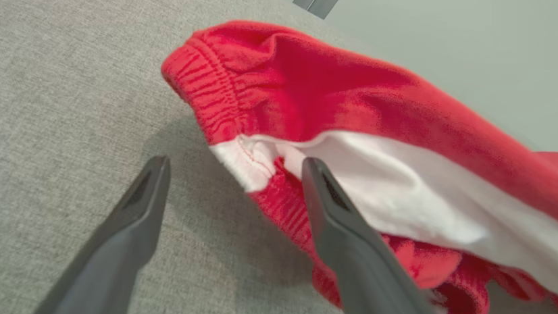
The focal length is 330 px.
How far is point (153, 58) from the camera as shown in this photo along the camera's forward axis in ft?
0.555

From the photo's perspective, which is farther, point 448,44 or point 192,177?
point 448,44

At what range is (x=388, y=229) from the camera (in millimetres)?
114

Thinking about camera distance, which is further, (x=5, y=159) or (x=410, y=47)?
(x=410, y=47)

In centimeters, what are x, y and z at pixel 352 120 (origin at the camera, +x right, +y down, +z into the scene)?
(2.3, -1.2, 11.2)

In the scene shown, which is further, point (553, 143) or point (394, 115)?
point (553, 143)

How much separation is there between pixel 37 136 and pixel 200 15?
0.467 ft

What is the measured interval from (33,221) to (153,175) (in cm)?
5.0

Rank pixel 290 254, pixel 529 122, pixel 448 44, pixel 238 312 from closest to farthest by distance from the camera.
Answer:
pixel 238 312 → pixel 290 254 → pixel 448 44 → pixel 529 122

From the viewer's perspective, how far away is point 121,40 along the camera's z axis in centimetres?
16.5

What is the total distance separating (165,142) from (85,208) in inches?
1.78

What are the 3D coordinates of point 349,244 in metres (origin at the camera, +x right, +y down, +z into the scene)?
(0.016, 0.020, 0.078)

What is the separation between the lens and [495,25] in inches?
26.28

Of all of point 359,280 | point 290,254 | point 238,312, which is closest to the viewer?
point 359,280

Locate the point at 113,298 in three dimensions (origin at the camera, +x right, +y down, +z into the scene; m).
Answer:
(-0.034, 0.029, 0.063)

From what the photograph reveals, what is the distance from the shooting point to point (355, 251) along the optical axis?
0.077m

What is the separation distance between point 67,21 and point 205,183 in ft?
0.367

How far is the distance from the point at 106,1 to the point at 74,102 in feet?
0.276

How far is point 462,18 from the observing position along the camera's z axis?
25.92 inches

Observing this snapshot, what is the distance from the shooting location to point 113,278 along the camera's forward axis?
0.064m

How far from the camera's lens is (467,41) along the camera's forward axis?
0.692 metres

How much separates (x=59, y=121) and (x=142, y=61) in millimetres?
58

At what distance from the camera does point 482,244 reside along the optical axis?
4.69 inches
